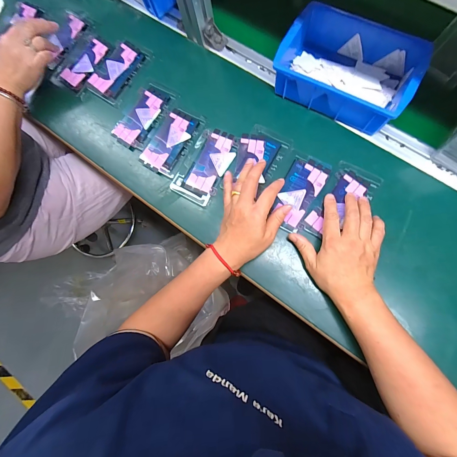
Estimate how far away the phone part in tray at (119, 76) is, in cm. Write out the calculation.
Edges: (133, 46), (96, 95)
Physical size: about 11.5 cm
Apparent size = sqrt((133 - 96)^2 + (95 - 46)^2) = 61 px
Focal length: about 250 px
Depth = focal length * physical size / apparent size = 250 * 11.5 / 61 = 47.1 cm
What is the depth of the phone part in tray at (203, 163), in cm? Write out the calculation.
Edges: (226, 133), (186, 199)
Physical size: about 13.1 cm
Apparent size = sqrt((226 - 186)^2 + (199 - 133)^2) = 77 px
Depth = focal length * physical size / apparent size = 250 * 13.1 / 77 = 42.5 cm
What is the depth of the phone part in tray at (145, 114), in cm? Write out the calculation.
Edges: (159, 88), (123, 145)
Physical size: about 12.2 cm
Apparent size = sqrt((159 - 123)^2 + (145 - 88)^2) = 67 px
Depth = focal length * physical size / apparent size = 250 * 12.2 / 67 = 45.5 cm
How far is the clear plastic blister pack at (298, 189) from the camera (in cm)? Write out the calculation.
Edges: (315, 160), (281, 228)
Physical size: about 12.1 cm
Apparent size = sqrt((315 - 281)^2 + (228 - 160)^2) = 76 px
Depth = focal length * physical size / apparent size = 250 * 12.1 / 76 = 39.8 cm
